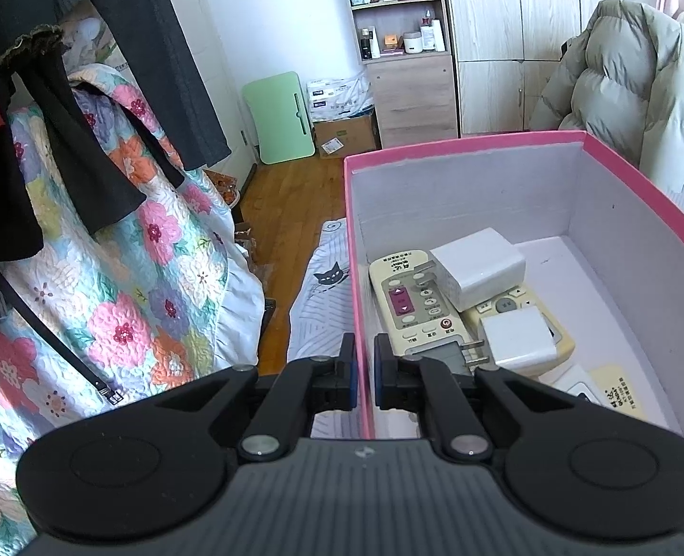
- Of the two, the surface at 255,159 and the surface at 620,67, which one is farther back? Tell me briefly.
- It's the surface at 255,159.
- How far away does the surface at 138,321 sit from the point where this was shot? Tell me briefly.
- I'd estimate 630 millimeters.
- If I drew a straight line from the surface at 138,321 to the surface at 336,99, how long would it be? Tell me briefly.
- My estimate is 1660 millimeters.
